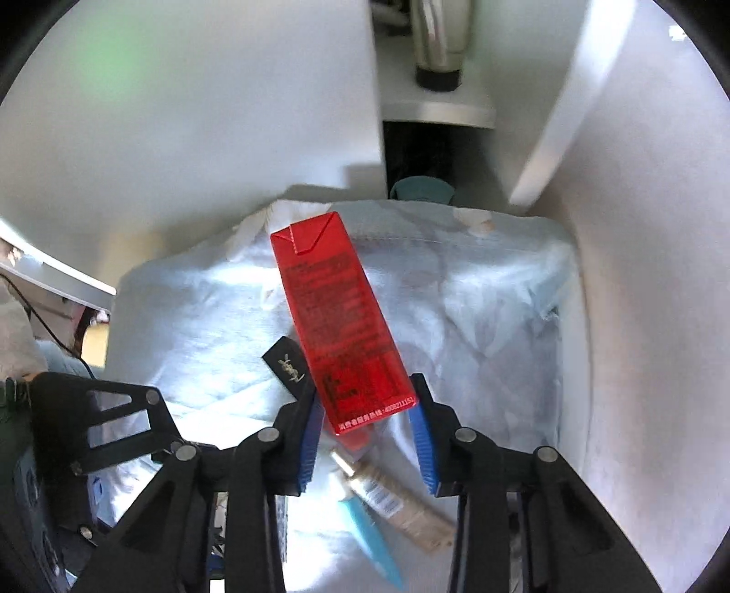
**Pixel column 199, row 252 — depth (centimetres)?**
19.2 centimetres

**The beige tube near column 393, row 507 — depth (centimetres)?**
14.7 centimetres

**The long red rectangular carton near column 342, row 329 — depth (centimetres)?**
10.9 centimetres

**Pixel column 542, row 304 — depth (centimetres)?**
17.2 centimetres

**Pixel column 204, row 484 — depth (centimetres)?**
5.8 centimetres

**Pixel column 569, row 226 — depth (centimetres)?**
12.5 centimetres

